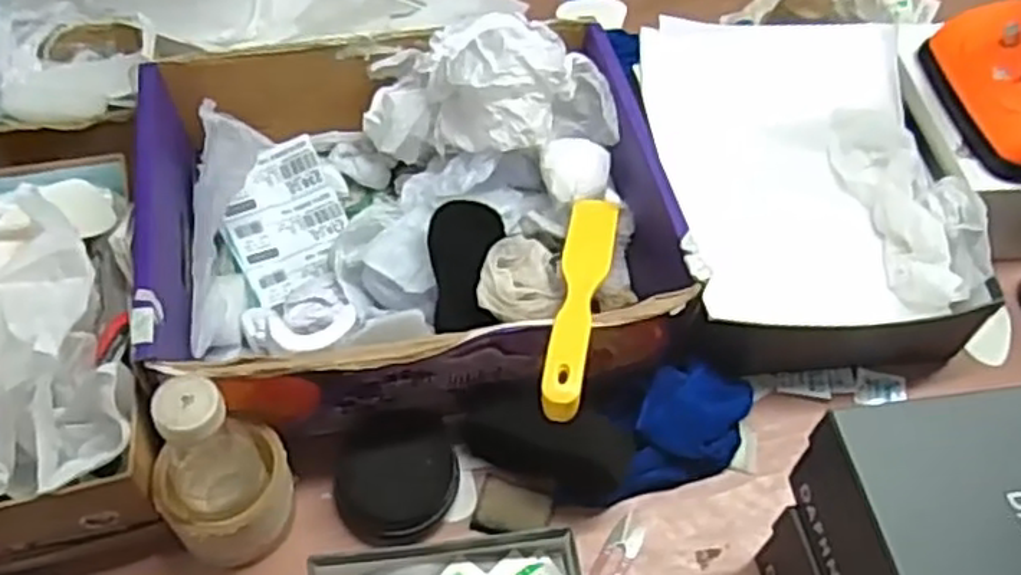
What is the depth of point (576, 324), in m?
0.651
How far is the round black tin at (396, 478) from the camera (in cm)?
68.5
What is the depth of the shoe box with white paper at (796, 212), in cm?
83.0
